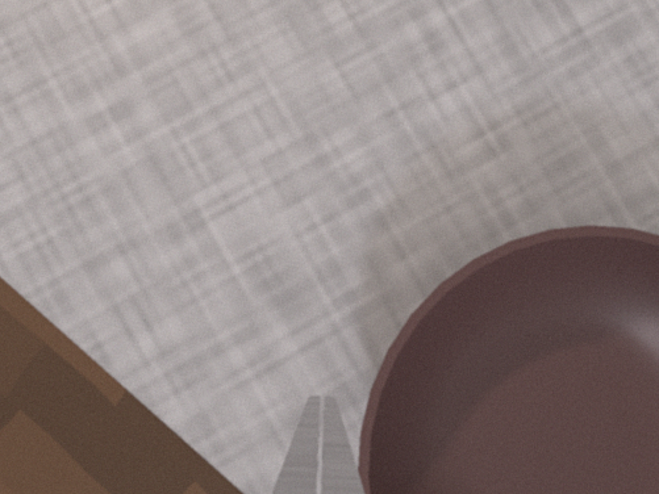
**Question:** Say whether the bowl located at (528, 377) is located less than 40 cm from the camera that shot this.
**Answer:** Yep

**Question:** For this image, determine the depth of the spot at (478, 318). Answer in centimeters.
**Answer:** 17.6 cm from the camera.

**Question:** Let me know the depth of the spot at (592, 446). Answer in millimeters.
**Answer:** The camera is 182 mm from the spot at (592, 446).

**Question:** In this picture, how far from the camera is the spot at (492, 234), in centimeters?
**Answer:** Its depth is about 18.9 cm.

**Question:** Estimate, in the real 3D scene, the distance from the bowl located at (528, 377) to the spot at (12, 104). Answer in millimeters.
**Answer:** Just about 199 mm.

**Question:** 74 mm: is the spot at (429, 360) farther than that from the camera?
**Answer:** Yep

